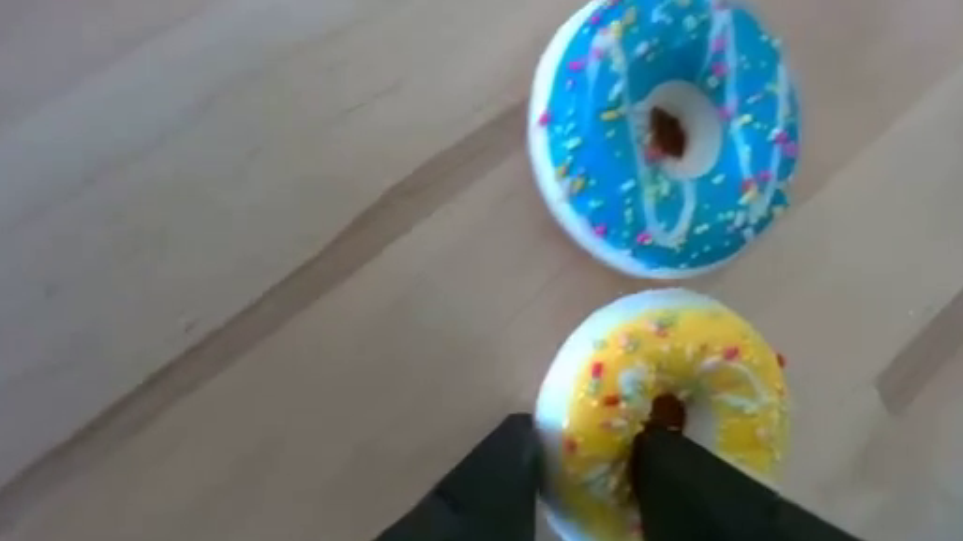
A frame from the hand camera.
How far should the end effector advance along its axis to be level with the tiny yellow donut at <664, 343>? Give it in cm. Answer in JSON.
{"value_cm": 0.9}
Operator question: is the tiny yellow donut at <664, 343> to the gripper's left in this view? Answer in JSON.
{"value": false}
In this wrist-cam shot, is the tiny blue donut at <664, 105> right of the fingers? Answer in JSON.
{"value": true}
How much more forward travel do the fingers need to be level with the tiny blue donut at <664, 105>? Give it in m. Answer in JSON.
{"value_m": 0.028}
